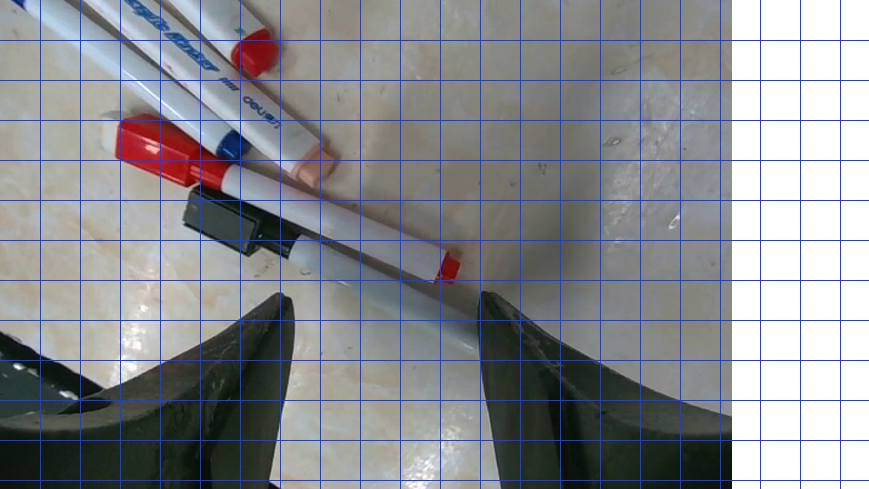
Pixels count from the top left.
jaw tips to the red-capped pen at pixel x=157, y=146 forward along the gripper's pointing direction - 1.3 in
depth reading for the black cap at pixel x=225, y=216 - 6.0 in
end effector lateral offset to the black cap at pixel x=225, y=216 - 1.8 in left
